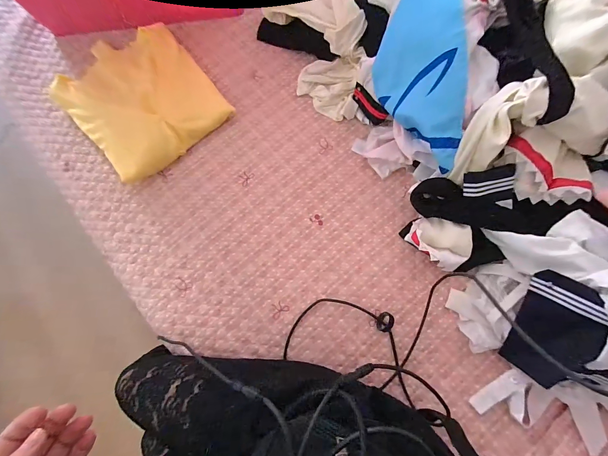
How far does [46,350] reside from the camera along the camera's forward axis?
117.4 centimetres

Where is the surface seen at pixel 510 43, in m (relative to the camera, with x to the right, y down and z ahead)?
(0.326, -0.291, 0.456)

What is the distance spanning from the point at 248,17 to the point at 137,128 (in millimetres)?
389

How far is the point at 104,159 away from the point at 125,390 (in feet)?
1.498

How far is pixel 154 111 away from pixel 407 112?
1.585ft

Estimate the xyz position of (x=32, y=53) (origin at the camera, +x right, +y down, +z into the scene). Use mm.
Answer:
(-661, -422, 706)

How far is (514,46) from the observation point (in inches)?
17.73

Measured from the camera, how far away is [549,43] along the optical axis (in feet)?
1.402

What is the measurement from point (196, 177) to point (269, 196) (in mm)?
160

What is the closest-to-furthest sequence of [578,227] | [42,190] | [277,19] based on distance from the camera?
[578,227] < [277,19] < [42,190]

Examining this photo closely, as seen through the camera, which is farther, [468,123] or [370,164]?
[370,164]

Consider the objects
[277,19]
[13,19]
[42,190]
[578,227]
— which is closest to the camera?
[578,227]

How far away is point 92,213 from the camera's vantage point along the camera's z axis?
1.894 ft

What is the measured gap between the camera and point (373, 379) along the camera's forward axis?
485 mm

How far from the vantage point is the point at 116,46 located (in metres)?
0.676

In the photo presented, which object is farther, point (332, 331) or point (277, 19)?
point (277, 19)

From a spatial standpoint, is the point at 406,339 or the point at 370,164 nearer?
the point at 406,339

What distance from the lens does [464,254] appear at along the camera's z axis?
0.483 metres

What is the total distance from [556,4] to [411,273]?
0.488 m

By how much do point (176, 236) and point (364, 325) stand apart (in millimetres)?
396

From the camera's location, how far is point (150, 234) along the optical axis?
0.565m

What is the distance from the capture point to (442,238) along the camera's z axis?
0.485 m

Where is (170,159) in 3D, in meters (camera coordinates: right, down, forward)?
(-0.269, -0.136, 0.579)
